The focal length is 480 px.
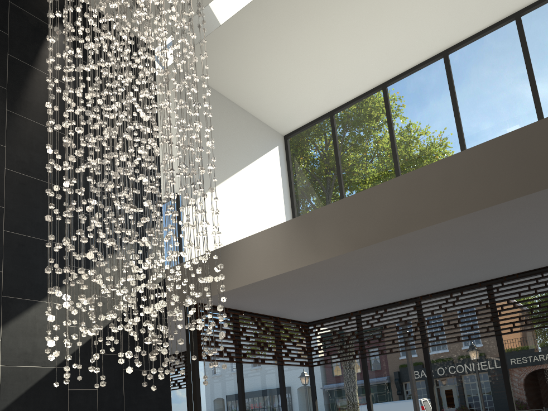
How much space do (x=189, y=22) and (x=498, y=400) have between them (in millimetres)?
4973

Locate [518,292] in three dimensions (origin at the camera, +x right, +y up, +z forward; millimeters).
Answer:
(2727, -959, 5307)

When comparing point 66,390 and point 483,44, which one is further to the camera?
point 483,44

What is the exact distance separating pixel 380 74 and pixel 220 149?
2452 mm

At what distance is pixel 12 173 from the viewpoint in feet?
14.0

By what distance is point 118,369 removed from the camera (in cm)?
429

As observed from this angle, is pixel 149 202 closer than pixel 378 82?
Yes

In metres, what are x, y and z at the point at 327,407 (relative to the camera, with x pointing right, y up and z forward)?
(0.76, -2.80, 6.34)

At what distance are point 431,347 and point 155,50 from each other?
4937mm

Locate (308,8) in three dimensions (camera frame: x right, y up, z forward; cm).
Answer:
(39, 215, 612)

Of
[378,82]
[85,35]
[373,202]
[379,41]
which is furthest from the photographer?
[378,82]

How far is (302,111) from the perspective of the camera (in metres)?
7.81

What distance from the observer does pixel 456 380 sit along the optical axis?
17.9 ft

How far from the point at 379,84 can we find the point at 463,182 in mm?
3934

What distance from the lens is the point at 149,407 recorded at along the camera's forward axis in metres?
4.39

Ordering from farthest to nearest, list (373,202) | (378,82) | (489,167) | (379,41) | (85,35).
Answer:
1. (378,82)
2. (379,41)
3. (85,35)
4. (373,202)
5. (489,167)

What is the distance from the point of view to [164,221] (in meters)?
5.48

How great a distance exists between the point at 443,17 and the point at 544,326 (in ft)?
12.5

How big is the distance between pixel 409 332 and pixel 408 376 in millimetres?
565

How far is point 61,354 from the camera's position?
12.9 feet

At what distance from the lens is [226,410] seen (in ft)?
16.9

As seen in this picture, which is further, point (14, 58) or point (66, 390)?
point (14, 58)

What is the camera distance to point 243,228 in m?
6.60
